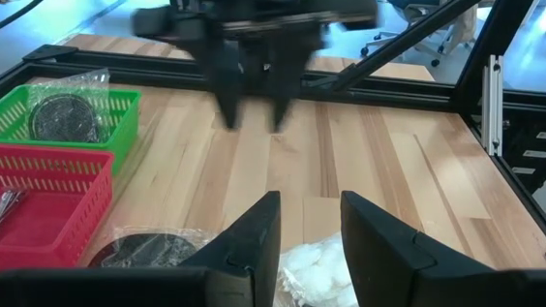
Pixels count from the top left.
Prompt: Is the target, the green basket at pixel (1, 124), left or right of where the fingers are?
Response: Left

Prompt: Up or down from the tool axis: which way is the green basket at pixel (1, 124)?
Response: Down

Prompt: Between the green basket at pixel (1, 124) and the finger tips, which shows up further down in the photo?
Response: The finger tips

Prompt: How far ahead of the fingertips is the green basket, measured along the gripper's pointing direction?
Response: 248 mm

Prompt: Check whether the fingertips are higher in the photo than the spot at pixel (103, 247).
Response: Yes

